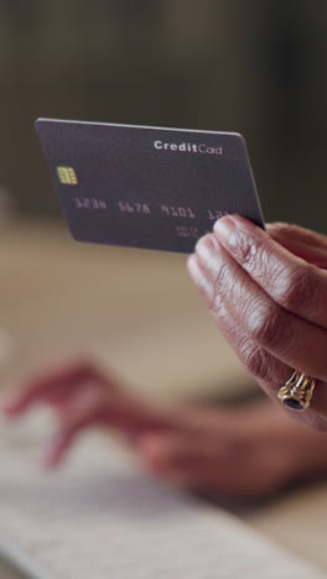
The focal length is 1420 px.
how far away is the credit card at (148, 181) from the camera in this shot
(in centimetres) Just the number.
59
between the spot at pixel (69, 129) and the spot at pixel (150, 467) which is further from camera
spot at pixel (150, 467)
If you stretched a string from the credit card at (148, 181) straight to the gold ring at (297, 391), how long would it be, in centimetres? Just the number.
11
